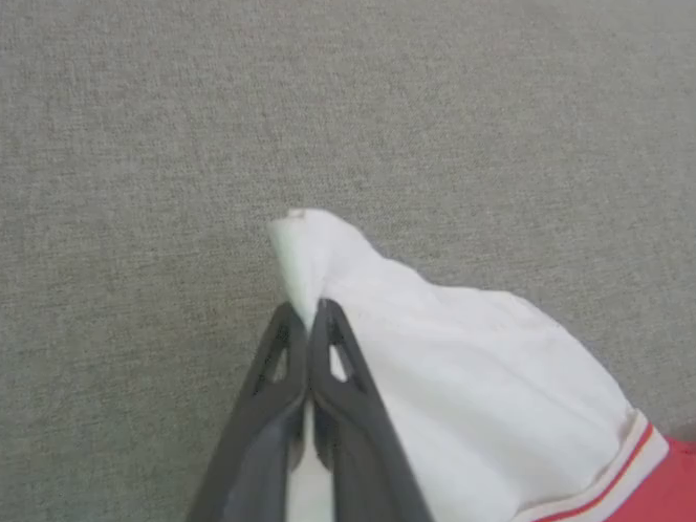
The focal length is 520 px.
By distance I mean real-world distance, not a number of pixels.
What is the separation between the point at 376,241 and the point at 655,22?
19.8 centimetres

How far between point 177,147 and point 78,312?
0.06 meters

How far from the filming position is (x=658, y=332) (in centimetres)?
20.5

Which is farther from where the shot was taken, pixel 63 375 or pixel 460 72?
pixel 460 72

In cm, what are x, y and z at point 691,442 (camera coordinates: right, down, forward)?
(12.7, 6.8, 19.8)

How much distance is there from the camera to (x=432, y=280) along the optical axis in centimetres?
17.6

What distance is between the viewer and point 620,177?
0.22 m

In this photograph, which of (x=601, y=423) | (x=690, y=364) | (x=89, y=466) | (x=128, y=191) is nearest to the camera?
(x=89, y=466)

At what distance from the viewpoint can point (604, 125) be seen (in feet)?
0.74

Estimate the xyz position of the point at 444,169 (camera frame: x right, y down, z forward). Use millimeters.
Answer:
(34, -33, 191)

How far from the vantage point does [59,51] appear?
0.509 ft

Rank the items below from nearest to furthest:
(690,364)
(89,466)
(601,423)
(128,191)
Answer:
(89,466) → (128,191) → (601,423) → (690,364)

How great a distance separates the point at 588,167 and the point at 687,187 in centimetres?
5.2

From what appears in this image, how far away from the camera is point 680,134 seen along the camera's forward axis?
0.24 metres

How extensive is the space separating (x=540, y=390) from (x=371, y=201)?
81 millimetres

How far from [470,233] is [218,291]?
0.299 feet

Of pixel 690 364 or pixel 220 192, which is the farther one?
pixel 690 364

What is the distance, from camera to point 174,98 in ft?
0.54

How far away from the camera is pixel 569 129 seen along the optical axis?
8.58 inches

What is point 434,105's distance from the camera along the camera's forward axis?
19.8cm

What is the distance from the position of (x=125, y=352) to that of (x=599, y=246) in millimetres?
174

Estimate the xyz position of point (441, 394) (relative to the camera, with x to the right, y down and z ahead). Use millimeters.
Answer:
(27, 38, 149)

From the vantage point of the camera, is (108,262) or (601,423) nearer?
(108,262)
